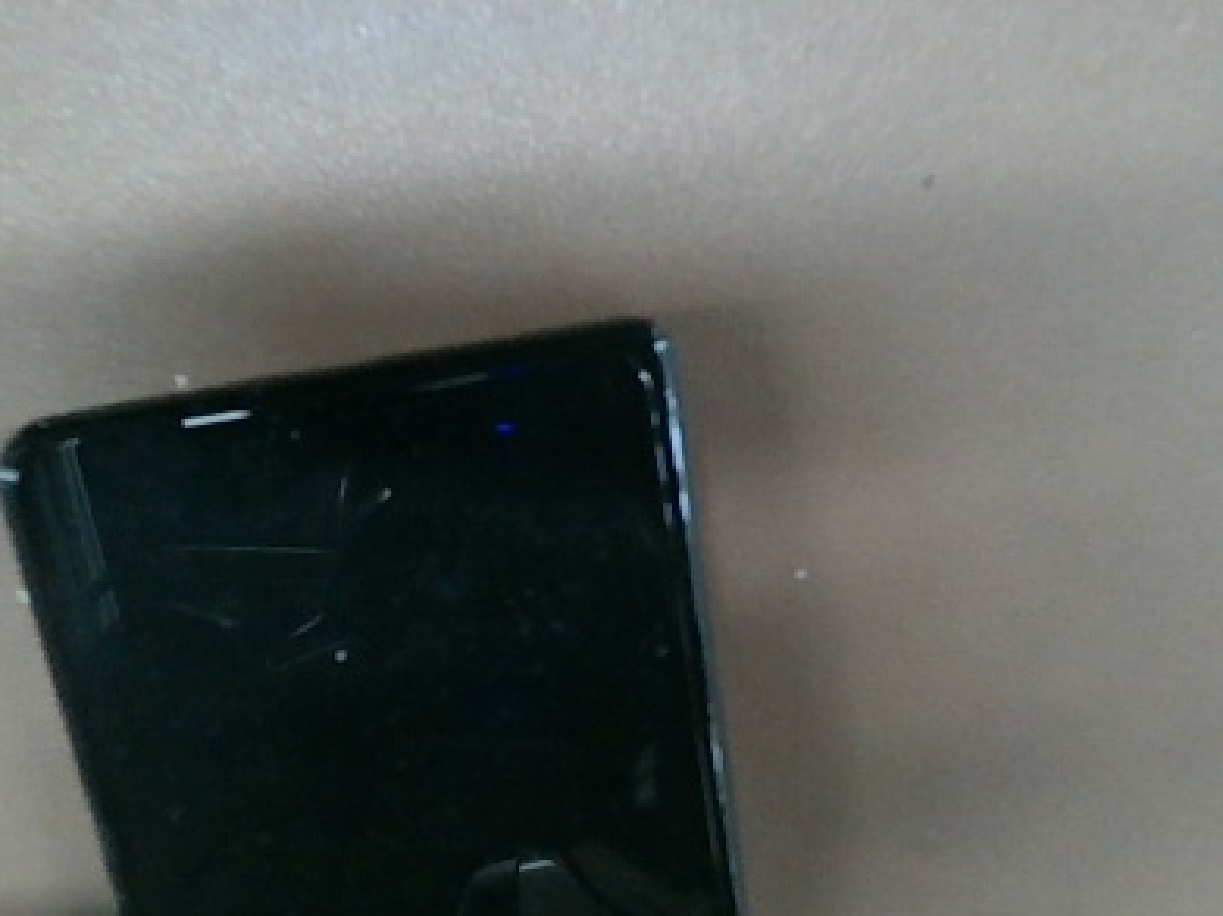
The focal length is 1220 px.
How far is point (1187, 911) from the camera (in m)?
0.153
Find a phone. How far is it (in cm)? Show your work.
Position in the image: (370, 614)
Edge pixels: (114, 886), (728, 806)
Span in the image = √((728 − 114)² + (886 − 806)²) = 619 px
True span ≈ 6.9 cm
Depth = focal length × true span ÷ span in the image = 1220 × 6.9 ÷ 619 = 13.6 cm
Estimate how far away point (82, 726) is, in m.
0.130
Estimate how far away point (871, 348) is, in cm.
13.2
